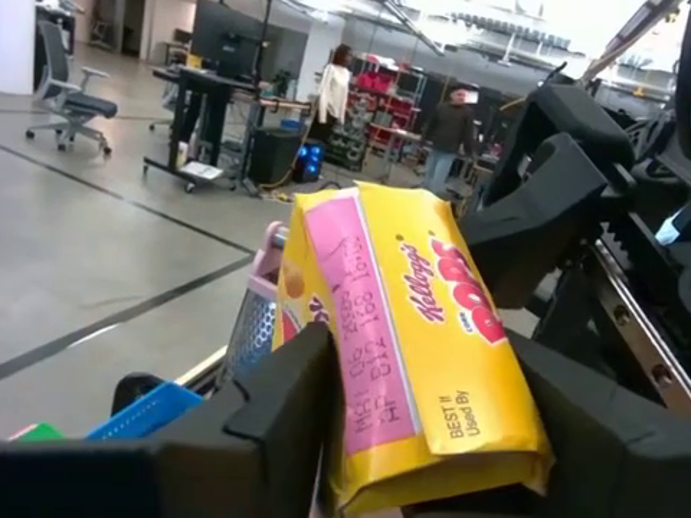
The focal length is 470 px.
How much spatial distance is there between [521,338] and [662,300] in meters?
0.068

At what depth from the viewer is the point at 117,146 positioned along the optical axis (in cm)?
459.6

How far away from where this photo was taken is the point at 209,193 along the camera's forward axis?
4065mm

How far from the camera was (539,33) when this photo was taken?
16.275 feet

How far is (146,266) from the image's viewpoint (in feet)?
8.711

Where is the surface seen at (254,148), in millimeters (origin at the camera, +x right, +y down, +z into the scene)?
(-862, -1044, 4487)

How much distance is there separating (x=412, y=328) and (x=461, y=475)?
25 millimetres

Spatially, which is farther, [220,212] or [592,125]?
[220,212]

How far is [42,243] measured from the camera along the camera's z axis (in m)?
2.568

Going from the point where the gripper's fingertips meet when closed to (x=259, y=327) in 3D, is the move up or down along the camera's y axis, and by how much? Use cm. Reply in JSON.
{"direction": "down", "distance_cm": 5.5}

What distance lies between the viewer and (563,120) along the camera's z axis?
15.0 cm

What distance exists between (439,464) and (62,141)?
5.025 m

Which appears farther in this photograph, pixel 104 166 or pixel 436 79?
pixel 436 79

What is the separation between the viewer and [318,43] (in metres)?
5.265

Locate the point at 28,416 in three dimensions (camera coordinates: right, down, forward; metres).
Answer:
(-1.024, 0.510, 1.539)

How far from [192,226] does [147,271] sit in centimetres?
78.0

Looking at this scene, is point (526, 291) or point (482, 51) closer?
point (526, 291)

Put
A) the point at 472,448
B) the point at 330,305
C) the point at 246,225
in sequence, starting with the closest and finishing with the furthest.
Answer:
the point at 472,448, the point at 330,305, the point at 246,225

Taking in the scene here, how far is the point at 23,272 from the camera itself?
7.489 ft

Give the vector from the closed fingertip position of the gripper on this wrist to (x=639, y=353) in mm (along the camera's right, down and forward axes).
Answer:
(70, 7, 22)

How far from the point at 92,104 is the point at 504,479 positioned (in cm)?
479.1

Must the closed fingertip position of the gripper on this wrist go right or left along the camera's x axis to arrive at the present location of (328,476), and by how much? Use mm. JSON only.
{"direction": "left", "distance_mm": 18}

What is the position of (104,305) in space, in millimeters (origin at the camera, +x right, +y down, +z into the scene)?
(-1116, 218, 2210)

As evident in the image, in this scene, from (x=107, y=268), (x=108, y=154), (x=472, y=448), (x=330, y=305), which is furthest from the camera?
(x=108, y=154)

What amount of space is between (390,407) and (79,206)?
11.641ft

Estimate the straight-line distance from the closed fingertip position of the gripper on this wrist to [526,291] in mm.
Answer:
69

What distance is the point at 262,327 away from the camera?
1.688ft
